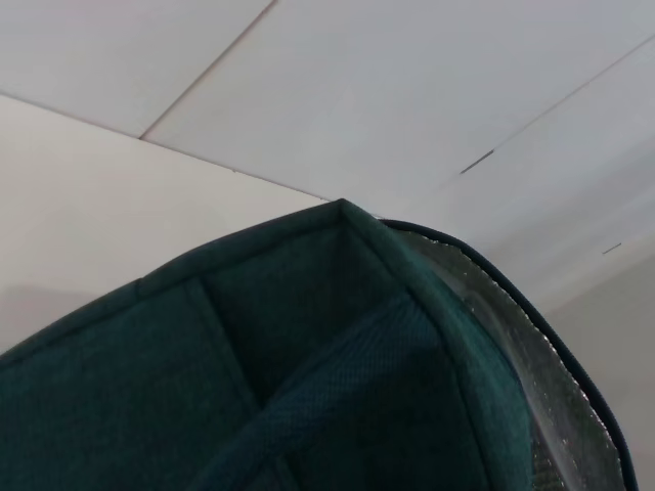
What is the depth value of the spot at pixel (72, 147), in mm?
401 mm.
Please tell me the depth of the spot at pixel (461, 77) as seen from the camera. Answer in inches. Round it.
21 in.
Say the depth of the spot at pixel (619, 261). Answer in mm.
1438 mm.
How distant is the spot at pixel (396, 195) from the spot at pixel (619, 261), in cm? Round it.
96 cm.
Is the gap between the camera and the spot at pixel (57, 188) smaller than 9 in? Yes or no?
No.
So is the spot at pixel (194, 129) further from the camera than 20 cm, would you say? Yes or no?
Yes.
